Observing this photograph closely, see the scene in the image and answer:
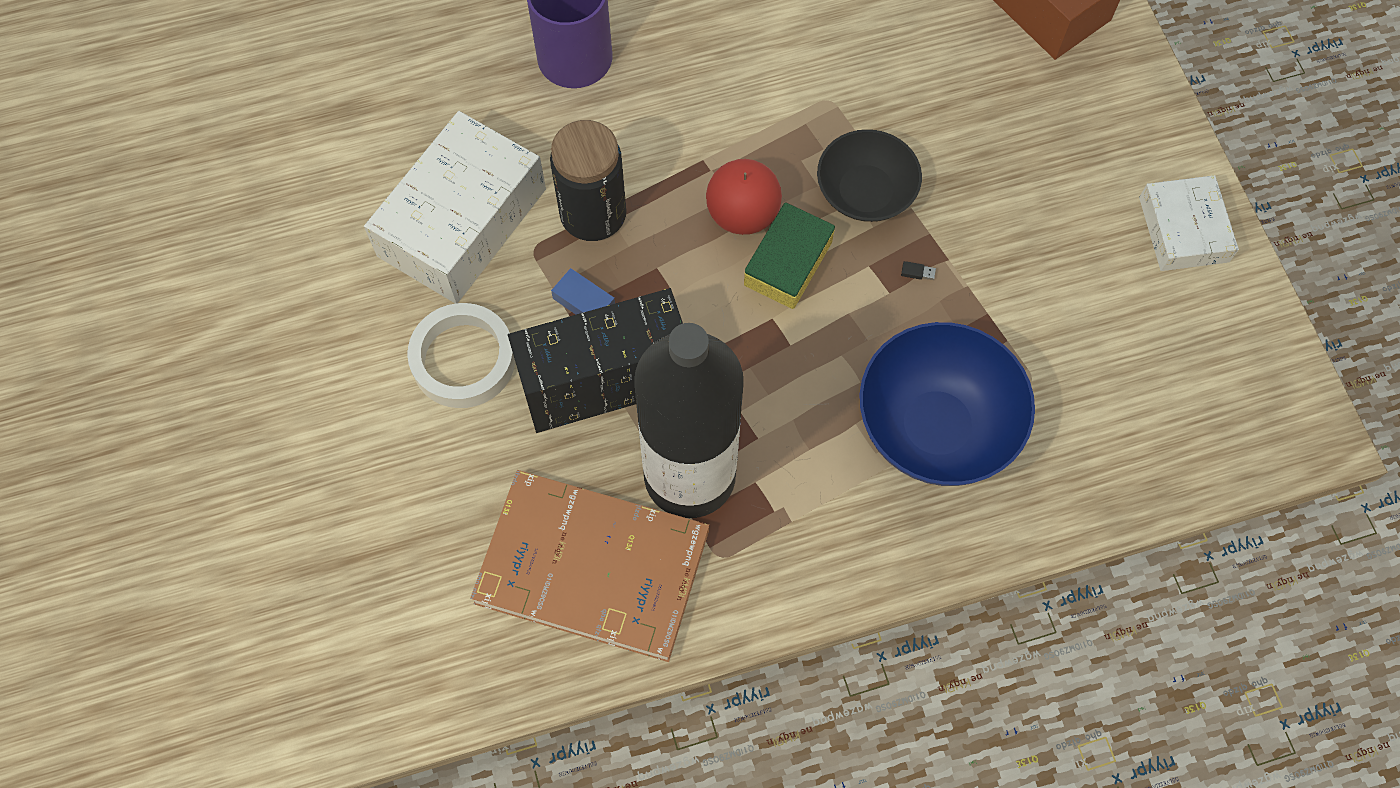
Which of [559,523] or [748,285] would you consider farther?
[748,285]

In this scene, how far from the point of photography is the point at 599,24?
1.456 m

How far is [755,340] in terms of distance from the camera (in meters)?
1.423

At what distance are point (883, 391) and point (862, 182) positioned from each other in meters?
0.240

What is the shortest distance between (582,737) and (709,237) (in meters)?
0.947

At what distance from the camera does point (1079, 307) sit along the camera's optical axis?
4.719 ft

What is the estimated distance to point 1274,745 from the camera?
2.115 m

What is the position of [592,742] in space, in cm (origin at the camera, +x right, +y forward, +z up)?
(-15.8, 211.3, -51.2)

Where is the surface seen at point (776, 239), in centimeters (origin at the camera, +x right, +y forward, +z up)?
(7.6, 142.6, 15.3)

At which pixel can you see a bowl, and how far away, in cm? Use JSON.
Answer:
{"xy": [947, 404], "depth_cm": 139.4}

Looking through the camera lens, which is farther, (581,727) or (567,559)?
(581,727)

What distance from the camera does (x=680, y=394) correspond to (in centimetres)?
111.5

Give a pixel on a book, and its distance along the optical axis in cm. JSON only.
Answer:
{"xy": [591, 565], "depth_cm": 131.4}

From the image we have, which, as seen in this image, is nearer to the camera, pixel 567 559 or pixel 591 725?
pixel 567 559

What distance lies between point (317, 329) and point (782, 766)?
3.403ft

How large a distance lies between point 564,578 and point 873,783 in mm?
956

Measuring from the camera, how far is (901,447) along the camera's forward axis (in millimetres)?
1374

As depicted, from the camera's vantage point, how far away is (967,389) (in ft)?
4.582

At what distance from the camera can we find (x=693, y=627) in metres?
1.316
